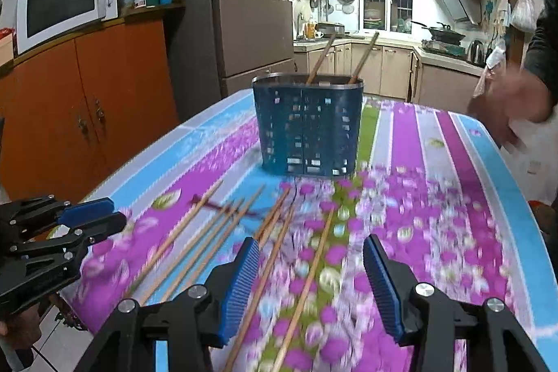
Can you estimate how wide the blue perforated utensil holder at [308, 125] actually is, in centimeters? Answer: That'd be about 14.1 cm.
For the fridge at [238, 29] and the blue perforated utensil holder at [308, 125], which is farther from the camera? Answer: I think the fridge.
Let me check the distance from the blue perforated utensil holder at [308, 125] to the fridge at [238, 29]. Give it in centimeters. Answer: Roughly 82.6 cm.
